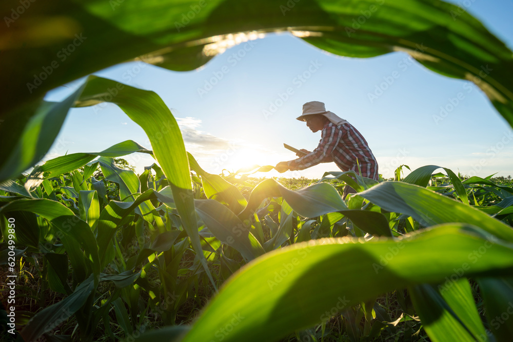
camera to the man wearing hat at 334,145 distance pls The distance between the lens and the man wearing hat at 334,145 is 272.2 centimetres.
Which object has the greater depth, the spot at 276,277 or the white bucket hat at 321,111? Of the spot at 276,277 and the white bucket hat at 321,111, the one sitting further away is the white bucket hat at 321,111.
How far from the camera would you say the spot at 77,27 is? The camera sees the spot at 77,27 at a depth of 56.8 centimetres.
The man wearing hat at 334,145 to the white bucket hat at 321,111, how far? Between the man wearing hat at 334,145 and the white bucket hat at 321,111, the distance is 46.6 centimetres.
